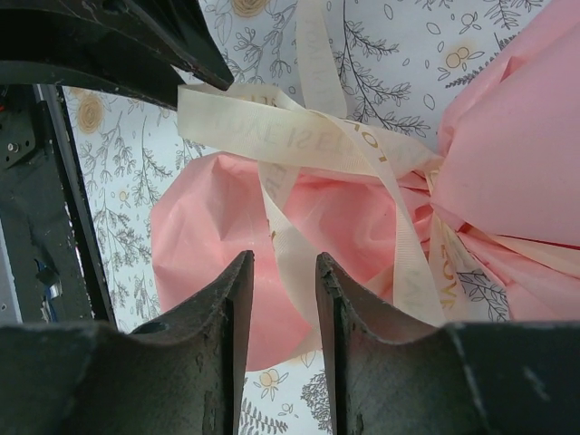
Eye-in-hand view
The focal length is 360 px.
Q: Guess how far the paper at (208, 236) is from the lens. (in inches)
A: 8.0 inches
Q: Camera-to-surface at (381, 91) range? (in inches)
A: 9.1 inches
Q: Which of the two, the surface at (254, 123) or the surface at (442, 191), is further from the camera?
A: The surface at (254, 123)
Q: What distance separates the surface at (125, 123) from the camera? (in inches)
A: 13.1 inches
